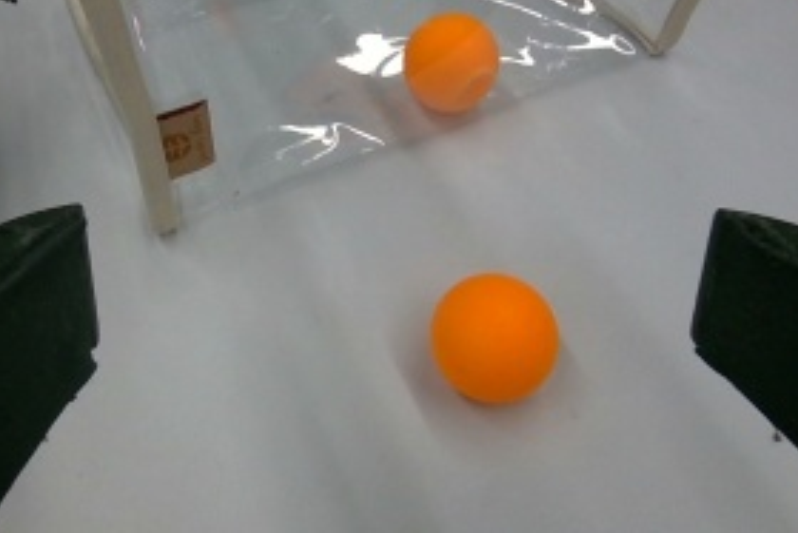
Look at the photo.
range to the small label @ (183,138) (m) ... 0.21
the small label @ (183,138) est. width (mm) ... 17
